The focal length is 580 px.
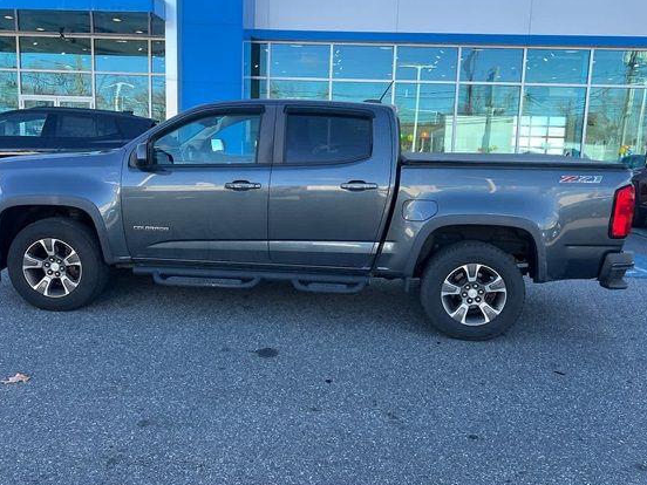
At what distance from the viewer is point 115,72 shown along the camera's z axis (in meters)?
16.8

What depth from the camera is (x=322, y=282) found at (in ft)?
15.6

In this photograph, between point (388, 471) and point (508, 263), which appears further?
point (508, 263)

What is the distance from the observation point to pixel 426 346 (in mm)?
4523

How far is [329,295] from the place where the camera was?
579cm

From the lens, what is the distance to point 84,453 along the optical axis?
290 cm

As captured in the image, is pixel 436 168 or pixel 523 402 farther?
pixel 436 168

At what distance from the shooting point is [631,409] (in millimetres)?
3595

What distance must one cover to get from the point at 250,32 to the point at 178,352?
12.4 m

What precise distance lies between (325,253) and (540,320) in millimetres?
2143

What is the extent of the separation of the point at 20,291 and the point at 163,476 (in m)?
3.03

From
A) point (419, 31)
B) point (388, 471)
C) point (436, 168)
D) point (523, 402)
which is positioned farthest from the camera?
point (419, 31)

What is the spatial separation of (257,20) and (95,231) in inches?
463

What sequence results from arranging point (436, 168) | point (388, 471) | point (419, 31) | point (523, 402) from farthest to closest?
point (419, 31)
point (436, 168)
point (523, 402)
point (388, 471)

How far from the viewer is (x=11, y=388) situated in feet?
11.7

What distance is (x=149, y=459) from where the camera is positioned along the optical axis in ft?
9.43

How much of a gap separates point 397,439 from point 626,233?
8.51 ft

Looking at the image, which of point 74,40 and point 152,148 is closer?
point 152,148

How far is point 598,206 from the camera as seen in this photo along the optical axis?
4.40 meters

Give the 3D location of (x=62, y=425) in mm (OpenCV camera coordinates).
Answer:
(-1436, 1010, 3157)

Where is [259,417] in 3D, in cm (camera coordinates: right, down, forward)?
(-37, 101, 333)

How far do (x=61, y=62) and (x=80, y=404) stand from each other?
1623 centimetres

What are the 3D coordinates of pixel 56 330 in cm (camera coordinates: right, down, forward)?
(-214, 71, 459)
